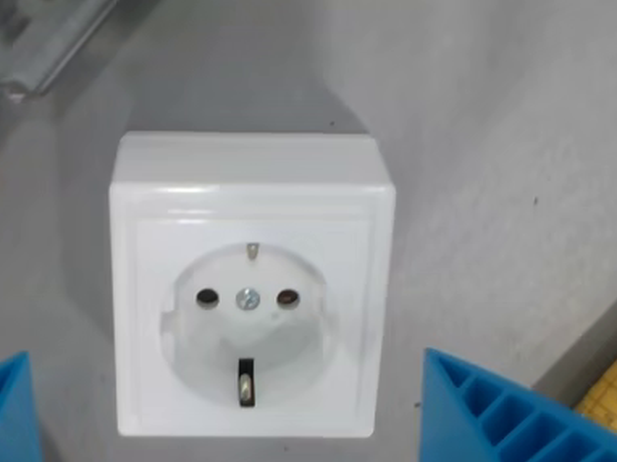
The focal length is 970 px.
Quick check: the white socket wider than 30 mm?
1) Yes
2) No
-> 1) Yes
